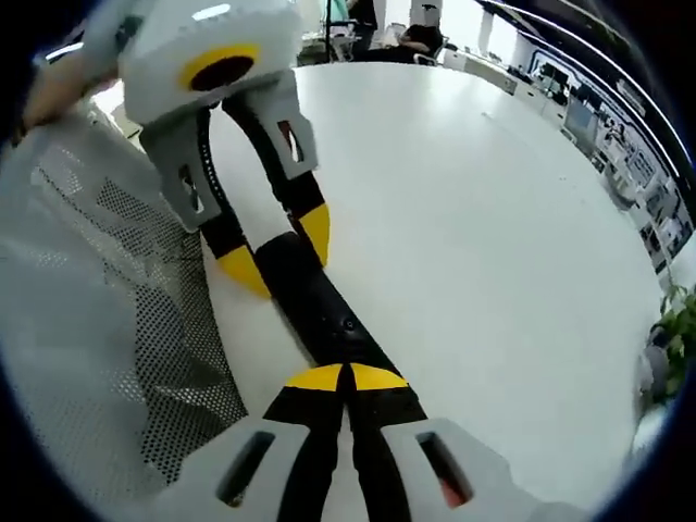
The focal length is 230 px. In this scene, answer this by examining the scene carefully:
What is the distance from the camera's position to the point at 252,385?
0.409ft

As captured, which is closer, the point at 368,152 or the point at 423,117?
the point at 368,152

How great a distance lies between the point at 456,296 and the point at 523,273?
3.44 inches

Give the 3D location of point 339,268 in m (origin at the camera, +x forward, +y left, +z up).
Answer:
(0.170, 0.005, -0.006)

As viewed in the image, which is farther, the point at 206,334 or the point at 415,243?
the point at 415,243

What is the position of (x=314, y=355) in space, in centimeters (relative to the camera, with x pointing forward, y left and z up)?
(12.9, 1.9, -5.7)

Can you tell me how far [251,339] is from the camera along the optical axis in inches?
5.52

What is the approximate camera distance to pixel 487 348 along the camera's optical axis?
13.8cm

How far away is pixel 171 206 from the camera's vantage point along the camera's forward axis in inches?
3.53

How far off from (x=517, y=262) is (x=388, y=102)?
1.115 ft

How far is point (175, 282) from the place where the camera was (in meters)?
0.151

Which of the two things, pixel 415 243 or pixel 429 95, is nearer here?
pixel 415 243

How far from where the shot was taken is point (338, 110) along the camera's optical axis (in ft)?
1.014

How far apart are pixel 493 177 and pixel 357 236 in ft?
0.687

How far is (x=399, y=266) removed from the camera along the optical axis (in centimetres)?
17.1

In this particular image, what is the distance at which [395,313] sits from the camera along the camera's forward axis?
0.502 feet

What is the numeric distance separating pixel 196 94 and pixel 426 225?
192 mm

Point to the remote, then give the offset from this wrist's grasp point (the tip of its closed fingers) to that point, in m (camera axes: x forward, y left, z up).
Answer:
(315,305), offset (0.012, 0.030, 0.027)
